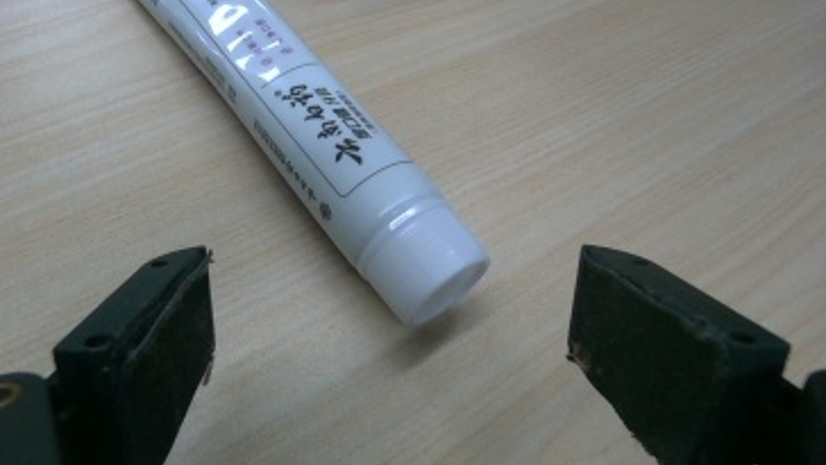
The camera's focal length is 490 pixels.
Prompt: Camera-to-cap located at (425, 266) range? Tell me briefly.
Response: The cap located at (425, 266) sits about 11.5 centimetres away.

Prompt: From the camera, how far is the white tube located at (373, 198)? Tell me briefly.
Response: 12.1 centimetres or so.

Prompt: How wide is the cap located at (425, 266) where the fingers would close on it? Tell me briefly.
Response: Probably around 2.5 centimetres.

